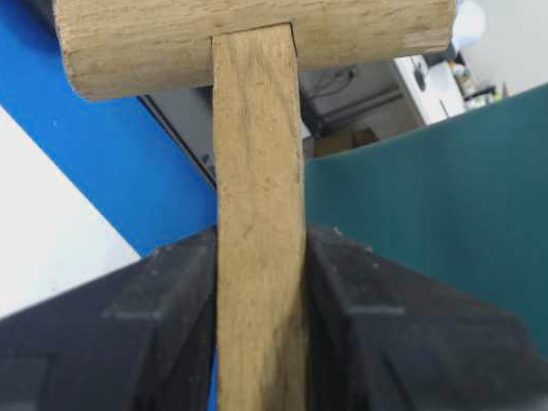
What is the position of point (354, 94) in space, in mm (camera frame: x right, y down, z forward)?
(222, -307, 1875)

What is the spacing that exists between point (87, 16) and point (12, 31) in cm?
37.0

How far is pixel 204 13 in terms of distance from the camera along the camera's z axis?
14.2 cm

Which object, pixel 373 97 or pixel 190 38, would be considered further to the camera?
pixel 373 97

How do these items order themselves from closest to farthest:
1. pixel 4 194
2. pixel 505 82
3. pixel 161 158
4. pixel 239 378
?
pixel 239 378
pixel 4 194
pixel 161 158
pixel 505 82

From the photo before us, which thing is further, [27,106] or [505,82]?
[505,82]

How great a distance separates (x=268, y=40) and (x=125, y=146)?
431 millimetres

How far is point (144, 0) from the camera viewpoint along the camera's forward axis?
0.144 metres

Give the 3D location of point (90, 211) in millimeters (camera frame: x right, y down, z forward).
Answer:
(-127, 4, 467)

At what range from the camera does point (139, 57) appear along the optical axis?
0.478 feet

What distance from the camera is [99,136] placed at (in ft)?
1.720

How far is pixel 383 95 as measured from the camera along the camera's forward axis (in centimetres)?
186.2

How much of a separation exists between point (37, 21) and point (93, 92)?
398 mm

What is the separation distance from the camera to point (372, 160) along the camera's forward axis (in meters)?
0.658

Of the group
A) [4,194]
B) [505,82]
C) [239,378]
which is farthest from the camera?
[505,82]

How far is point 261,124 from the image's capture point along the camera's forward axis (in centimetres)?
13.3

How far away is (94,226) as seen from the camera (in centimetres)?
46.5

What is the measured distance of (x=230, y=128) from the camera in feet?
0.439

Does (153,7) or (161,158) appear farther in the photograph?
(161,158)

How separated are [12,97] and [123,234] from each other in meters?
0.125

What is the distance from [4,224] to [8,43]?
0.491 ft

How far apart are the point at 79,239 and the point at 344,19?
1.122 feet

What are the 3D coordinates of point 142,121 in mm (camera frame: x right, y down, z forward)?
(-115, -73, 591)
